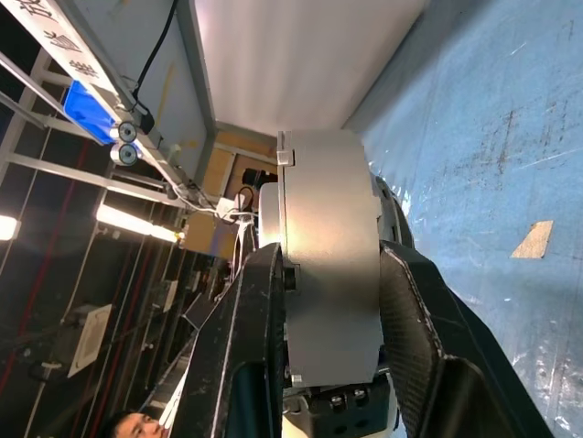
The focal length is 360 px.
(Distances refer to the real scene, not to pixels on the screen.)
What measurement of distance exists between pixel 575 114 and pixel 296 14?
2.145 feet

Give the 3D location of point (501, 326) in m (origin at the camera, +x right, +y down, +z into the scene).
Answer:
(0.139, 0.071, 0.239)

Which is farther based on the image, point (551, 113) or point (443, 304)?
point (551, 113)

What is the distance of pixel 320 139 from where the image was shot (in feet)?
0.346

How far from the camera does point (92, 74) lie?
0.422 meters

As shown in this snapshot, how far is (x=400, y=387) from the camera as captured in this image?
76 mm

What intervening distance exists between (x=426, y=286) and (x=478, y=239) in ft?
0.832

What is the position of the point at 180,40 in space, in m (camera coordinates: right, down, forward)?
(-0.211, -0.340, 0.682)

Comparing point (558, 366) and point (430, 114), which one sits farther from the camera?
point (430, 114)

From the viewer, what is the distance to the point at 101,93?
0.463m

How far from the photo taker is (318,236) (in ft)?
0.298

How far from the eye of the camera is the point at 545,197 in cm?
23.7

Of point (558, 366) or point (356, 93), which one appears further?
point (356, 93)

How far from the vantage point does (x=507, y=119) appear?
1.001 ft

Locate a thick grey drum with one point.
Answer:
(328, 266)

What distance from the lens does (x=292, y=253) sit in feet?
0.296

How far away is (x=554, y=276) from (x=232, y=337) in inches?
8.74

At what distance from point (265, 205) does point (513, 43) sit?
1.124 feet
